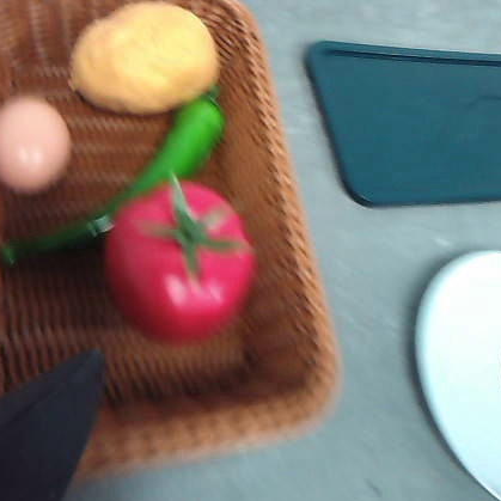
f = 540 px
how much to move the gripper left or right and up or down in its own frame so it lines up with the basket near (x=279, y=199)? 0.017 m left, then 0.025 m down
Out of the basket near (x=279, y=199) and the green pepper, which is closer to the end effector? The basket
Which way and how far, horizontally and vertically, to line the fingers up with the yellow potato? 0.098 m left, then 0.054 m up
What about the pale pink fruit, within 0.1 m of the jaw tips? No
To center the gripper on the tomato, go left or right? Left
